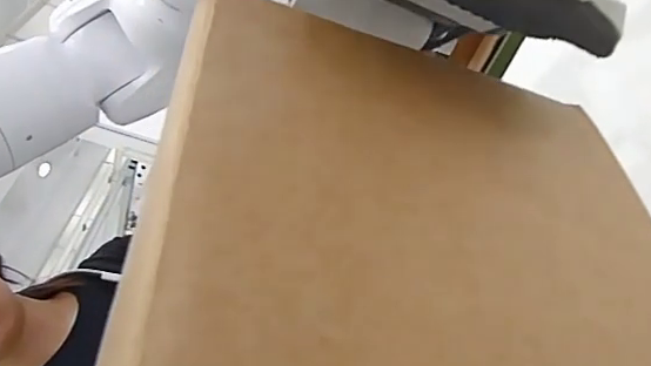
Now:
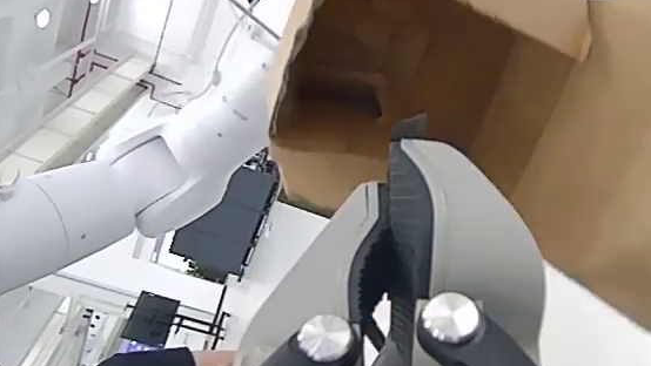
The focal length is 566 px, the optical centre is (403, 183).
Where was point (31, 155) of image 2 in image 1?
[67, 7]
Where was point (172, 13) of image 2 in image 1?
out of view
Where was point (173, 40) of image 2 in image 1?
out of view
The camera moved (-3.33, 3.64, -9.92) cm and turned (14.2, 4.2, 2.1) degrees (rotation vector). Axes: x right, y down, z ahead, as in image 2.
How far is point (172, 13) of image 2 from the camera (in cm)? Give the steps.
In image 1: out of view, so can't triangulate
Depth by eye: about 600.4 cm
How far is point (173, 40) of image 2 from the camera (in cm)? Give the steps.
In image 1: out of view, so can't triangulate
Depth by eye: about 607.4 cm
